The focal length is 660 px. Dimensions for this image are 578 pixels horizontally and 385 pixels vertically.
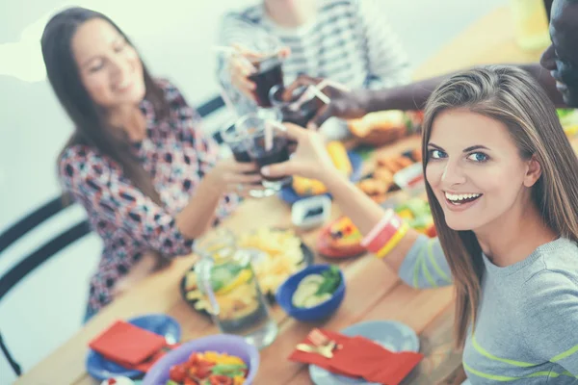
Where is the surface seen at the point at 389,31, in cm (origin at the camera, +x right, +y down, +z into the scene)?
(44, -70, 287)

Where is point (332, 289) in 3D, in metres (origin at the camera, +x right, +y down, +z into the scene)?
(0.11, 0.23, 1.58)

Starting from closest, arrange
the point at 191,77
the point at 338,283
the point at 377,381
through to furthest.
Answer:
the point at 377,381 < the point at 338,283 < the point at 191,77

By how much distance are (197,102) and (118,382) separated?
11.3 ft

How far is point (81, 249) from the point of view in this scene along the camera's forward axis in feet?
13.2

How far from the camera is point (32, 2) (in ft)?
13.7

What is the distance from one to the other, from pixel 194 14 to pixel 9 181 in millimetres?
1990

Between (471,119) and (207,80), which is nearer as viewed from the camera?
(471,119)

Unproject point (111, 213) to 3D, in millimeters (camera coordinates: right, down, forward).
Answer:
(-581, 68, 2150)

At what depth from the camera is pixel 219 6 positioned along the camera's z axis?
524 cm

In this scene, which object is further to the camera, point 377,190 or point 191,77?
point 191,77

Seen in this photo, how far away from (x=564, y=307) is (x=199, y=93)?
405 cm

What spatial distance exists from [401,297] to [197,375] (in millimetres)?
508

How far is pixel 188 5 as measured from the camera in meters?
5.21

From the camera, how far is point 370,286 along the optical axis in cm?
163

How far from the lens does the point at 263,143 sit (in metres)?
1.67

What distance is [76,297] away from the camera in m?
3.71

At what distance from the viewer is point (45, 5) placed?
165 inches

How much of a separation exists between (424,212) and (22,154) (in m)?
3.25

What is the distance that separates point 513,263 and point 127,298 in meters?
1.14

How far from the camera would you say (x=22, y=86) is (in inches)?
173

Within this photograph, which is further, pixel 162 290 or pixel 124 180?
pixel 124 180

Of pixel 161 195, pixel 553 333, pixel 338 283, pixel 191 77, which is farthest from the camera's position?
pixel 191 77
